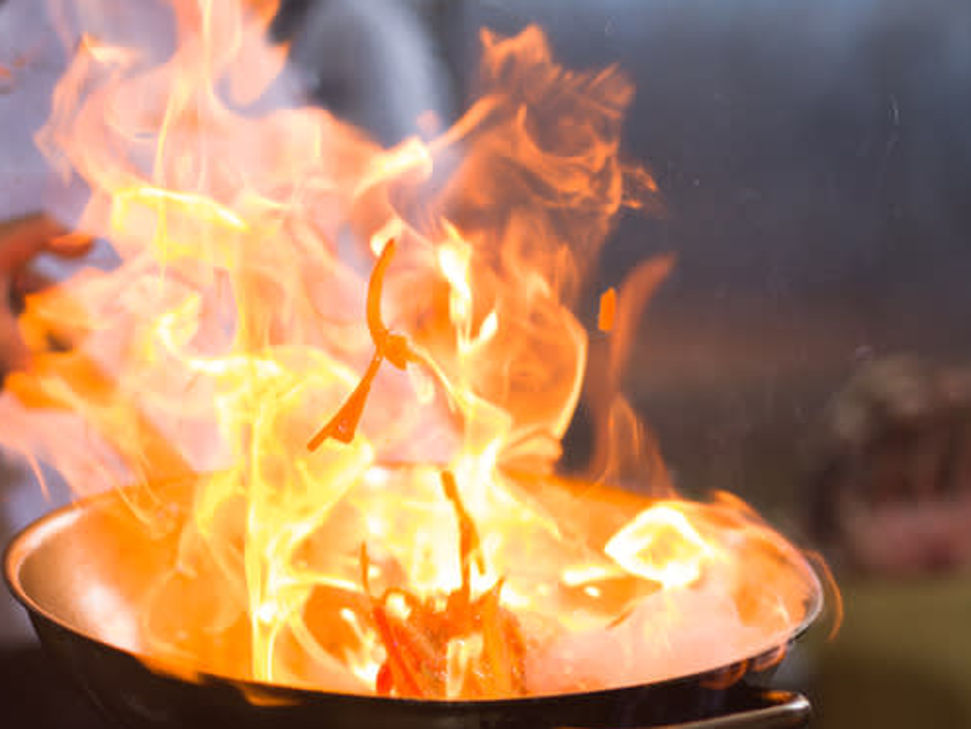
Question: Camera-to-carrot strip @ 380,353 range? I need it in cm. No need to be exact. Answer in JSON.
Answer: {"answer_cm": 65}

